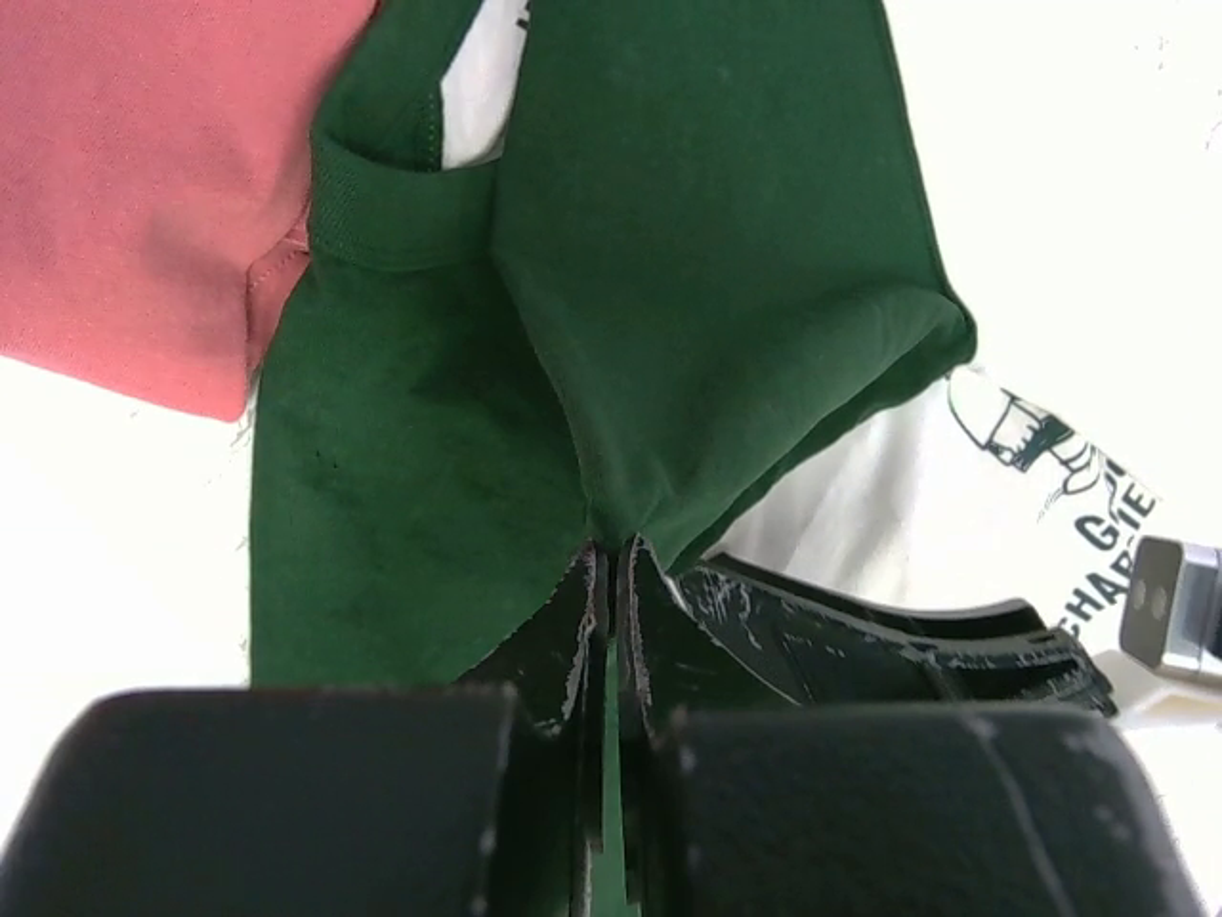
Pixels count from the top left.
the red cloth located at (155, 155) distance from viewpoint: 0.166 m.
